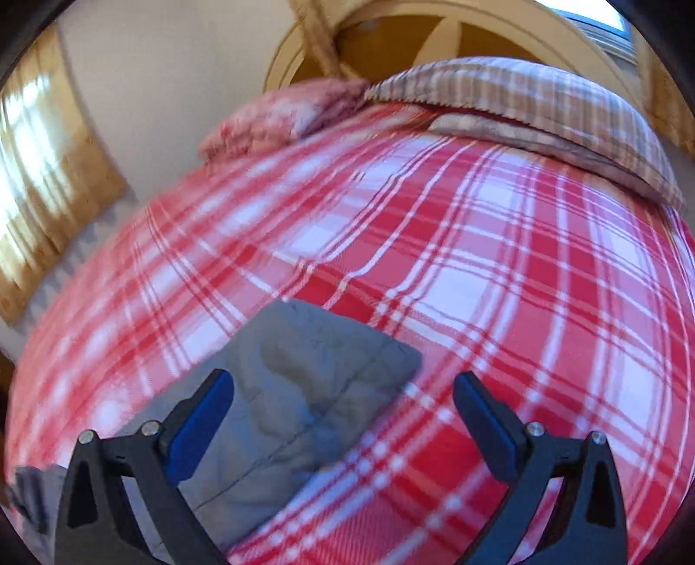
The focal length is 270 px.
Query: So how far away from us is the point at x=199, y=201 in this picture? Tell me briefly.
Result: Approximately 0.574 m.
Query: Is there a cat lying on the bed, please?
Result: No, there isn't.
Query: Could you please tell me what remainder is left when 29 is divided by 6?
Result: The remainder is 5
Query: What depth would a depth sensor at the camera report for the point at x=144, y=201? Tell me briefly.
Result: Maybe 1.486 m.
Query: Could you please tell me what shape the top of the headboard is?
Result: A rounded arch
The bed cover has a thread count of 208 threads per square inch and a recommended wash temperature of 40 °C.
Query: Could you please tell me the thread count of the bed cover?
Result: 208 threads per square inch
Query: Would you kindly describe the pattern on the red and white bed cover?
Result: It has a plaid pattern of crossing stripes.
